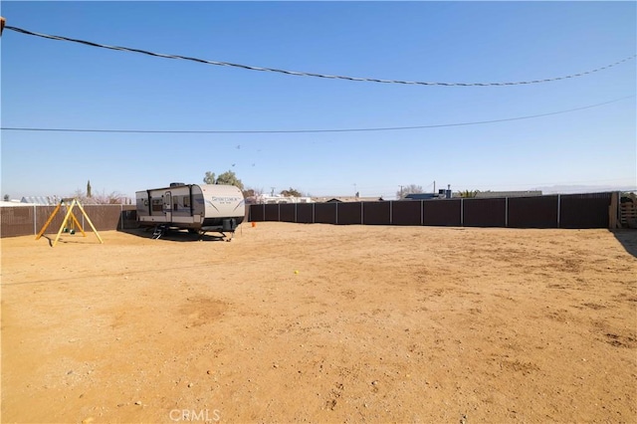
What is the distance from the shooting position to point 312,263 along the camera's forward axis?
9820mm

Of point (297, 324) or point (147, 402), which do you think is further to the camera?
point (297, 324)

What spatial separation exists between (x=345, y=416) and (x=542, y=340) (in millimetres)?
2847

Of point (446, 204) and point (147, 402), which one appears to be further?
point (446, 204)

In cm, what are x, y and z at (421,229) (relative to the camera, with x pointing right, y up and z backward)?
(652, -110, -2088)

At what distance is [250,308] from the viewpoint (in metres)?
5.55

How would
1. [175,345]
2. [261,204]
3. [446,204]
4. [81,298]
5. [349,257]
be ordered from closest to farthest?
[175,345], [81,298], [349,257], [446,204], [261,204]

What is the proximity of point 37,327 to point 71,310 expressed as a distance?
2.64 feet

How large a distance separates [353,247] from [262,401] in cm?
1067

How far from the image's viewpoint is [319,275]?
8.11m

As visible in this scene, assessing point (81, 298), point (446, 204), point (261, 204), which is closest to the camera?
point (81, 298)

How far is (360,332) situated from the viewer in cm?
442

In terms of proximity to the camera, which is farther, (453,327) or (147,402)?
(453,327)

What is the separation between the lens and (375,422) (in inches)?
105

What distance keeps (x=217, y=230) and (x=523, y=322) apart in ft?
46.7

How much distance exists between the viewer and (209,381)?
3.25 meters

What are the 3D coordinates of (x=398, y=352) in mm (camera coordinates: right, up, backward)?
(933, -1640, -3842)

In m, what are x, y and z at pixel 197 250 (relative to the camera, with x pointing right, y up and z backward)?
(-4.84, -1.53, -13.20)

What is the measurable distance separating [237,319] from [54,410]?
94.7 inches

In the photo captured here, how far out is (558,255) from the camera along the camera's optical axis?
10.2 meters

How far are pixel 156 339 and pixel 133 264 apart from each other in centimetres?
667

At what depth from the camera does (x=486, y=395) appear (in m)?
2.98

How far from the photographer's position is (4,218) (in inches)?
693
